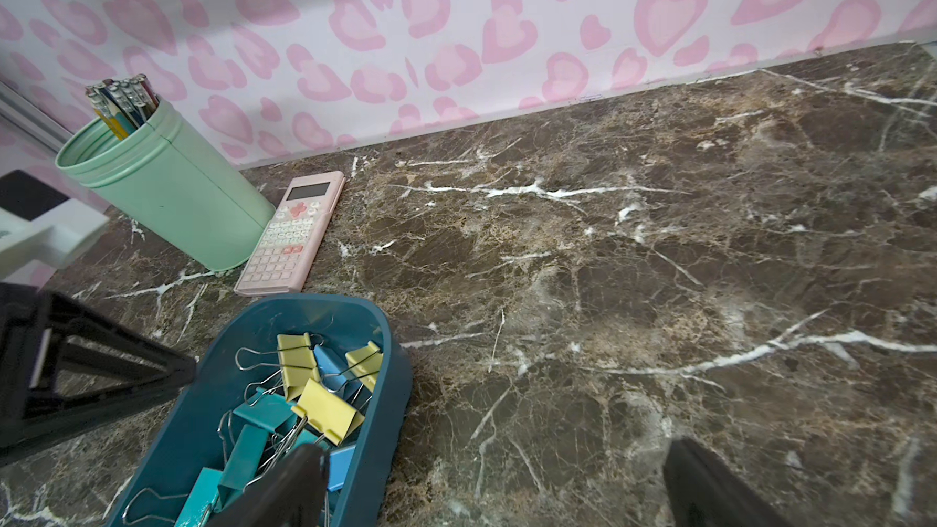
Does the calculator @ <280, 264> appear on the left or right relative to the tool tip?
Left
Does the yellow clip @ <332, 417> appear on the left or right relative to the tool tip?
Left
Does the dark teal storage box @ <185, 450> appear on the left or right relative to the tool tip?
Left
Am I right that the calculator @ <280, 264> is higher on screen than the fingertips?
Yes
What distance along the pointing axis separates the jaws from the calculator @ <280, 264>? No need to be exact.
11 in
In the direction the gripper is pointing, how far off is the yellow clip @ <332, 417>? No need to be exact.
5 in
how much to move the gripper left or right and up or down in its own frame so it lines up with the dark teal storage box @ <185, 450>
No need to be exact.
9 in left, 6 in down
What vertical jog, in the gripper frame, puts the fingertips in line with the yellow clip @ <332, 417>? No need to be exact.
5 in down
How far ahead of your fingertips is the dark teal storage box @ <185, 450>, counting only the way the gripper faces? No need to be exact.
4 in
